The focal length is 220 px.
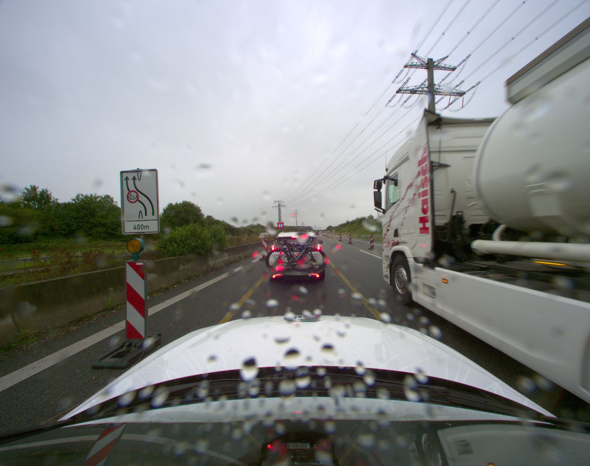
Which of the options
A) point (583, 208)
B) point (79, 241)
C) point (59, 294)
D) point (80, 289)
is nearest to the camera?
point (583, 208)

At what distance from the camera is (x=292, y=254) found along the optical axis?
6.16 metres

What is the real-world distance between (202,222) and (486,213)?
73.9 m

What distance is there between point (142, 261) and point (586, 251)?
14.7 ft

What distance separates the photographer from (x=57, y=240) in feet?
139

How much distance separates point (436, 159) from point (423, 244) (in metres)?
1.35

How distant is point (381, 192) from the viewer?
494cm

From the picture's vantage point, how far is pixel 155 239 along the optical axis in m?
55.6

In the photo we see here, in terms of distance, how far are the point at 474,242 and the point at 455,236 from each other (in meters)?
0.25

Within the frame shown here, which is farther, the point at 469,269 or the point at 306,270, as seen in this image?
the point at 306,270

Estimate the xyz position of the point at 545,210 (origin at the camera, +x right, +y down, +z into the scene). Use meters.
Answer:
(2.31, -0.20, 2.06)

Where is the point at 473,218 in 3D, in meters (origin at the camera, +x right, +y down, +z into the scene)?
(2.68, -0.20, 3.39)

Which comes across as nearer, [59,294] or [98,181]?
[59,294]

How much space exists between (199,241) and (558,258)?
906 centimetres

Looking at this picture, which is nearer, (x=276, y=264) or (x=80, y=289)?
(x=80, y=289)

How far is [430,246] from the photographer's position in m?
3.58

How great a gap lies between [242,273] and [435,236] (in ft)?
22.3

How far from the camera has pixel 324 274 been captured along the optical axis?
689 centimetres

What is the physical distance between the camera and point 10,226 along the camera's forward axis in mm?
38526

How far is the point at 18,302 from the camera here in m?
3.25

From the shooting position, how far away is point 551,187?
6.22 feet

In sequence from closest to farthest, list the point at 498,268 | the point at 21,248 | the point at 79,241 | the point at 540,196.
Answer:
the point at 540,196, the point at 498,268, the point at 21,248, the point at 79,241

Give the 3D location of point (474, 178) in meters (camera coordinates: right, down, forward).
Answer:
(2.70, -0.80, 3.39)
